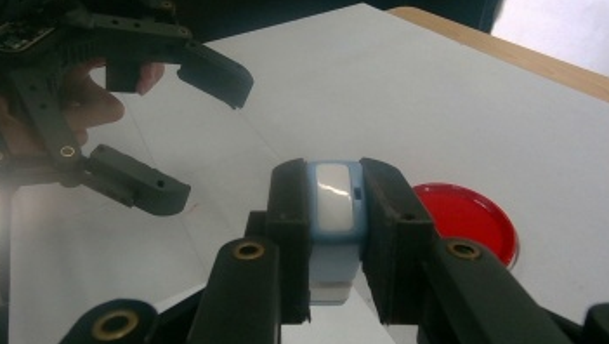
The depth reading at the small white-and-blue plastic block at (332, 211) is 0.092 metres.
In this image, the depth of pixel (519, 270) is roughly 0.224 metres.
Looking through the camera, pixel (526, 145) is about 0.313 metres away.
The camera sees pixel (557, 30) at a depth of 1.391 metres.
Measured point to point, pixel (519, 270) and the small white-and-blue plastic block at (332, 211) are 0.186 metres apart.
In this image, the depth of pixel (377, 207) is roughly 0.084 metres.
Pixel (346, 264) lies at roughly 0.097 metres from the camera.
